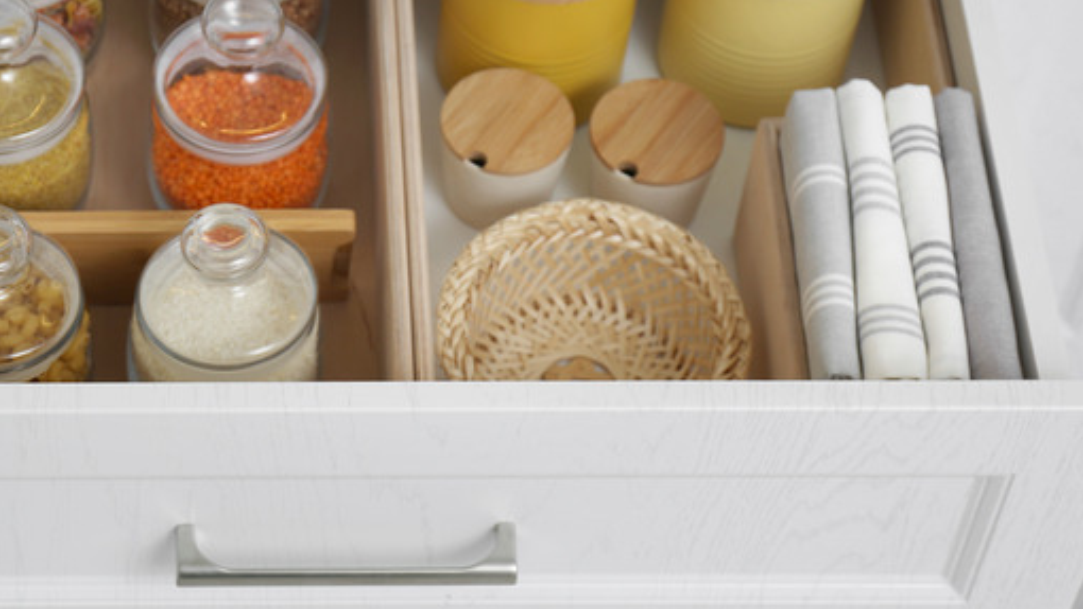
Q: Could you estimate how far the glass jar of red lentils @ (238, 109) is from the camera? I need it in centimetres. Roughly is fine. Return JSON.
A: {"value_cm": 144}
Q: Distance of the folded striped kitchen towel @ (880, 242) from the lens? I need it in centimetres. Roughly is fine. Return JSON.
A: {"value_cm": 136}
